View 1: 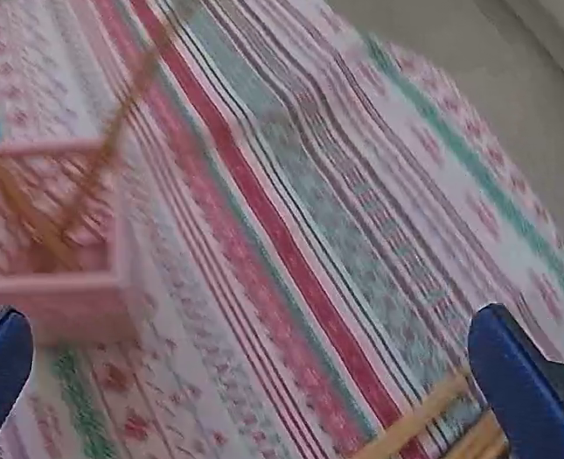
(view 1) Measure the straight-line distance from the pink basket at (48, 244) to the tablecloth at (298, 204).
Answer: 16.7 centimeters
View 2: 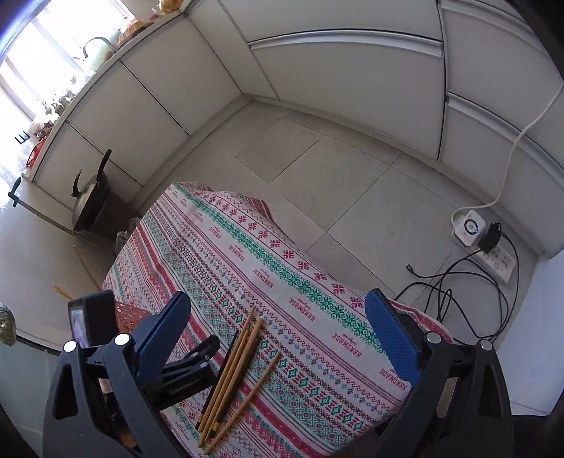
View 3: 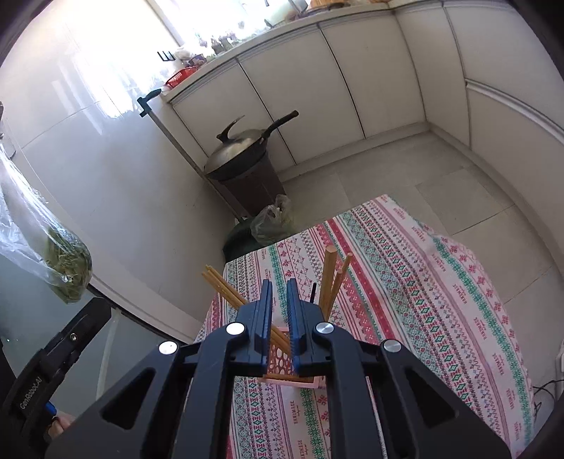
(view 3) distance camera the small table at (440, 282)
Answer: 27.5 centimeters
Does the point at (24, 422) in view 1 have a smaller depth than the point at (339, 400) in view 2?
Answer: No
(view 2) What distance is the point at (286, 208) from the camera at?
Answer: 67.6 centimeters
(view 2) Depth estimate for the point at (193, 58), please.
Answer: 78.5 centimeters
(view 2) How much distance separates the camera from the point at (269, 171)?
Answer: 78.4 centimeters
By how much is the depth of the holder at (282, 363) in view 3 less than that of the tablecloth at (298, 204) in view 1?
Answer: 10.2 centimeters
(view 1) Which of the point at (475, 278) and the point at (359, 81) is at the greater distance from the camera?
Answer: The point at (359, 81)
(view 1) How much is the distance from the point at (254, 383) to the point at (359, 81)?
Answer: 24.5 centimeters
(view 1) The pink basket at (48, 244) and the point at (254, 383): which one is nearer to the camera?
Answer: The pink basket at (48, 244)
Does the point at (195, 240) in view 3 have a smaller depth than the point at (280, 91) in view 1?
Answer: No
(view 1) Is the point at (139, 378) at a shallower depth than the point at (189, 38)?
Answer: Yes
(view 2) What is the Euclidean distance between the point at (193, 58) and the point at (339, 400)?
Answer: 134.5 centimeters
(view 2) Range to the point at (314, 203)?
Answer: 63.8 centimeters
